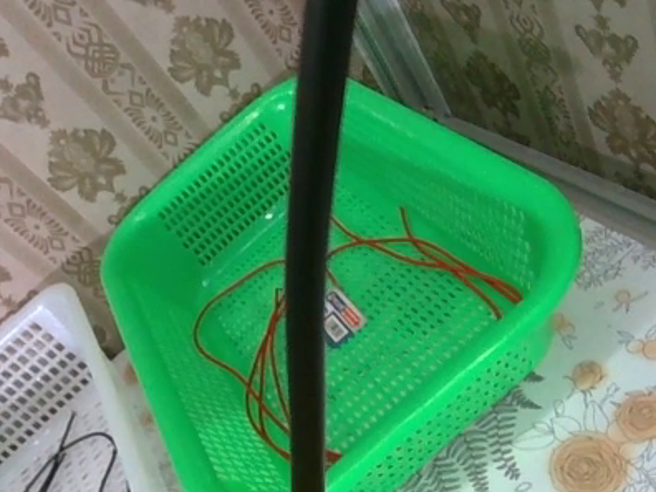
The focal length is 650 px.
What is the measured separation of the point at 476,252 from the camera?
1.529 feet

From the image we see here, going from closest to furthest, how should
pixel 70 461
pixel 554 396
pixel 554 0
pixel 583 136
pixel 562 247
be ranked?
pixel 562 247 → pixel 554 396 → pixel 554 0 → pixel 583 136 → pixel 70 461

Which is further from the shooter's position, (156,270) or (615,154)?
(156,270)

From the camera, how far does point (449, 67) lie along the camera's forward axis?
0.615 m

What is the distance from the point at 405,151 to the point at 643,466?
256 millimetres

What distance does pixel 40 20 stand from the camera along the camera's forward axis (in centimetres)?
50.4

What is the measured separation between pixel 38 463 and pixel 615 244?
521 millimetres

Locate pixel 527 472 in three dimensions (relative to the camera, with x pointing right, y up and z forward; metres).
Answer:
(0.114, -0.130, 0.364)

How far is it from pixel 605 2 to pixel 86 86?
0.390 m

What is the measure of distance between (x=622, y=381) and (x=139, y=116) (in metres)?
0.433

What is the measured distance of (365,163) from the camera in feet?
1.864

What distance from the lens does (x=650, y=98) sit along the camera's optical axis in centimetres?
42.3

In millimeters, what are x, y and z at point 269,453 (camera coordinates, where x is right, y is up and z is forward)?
(-41, -145, 441)

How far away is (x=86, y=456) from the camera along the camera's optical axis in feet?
1.800

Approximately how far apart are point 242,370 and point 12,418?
24.1cm

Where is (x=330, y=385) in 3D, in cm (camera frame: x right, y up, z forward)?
(0.2, -10.2, 47.0)

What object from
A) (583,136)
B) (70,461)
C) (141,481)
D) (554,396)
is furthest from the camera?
(70,461)

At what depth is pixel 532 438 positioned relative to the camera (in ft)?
1.235

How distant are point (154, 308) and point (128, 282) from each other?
1.42 inches

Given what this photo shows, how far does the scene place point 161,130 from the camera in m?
0.586

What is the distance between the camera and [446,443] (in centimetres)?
38.7

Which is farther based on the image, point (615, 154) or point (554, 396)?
point (615, 154)

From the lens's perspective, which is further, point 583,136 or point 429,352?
point 583,136
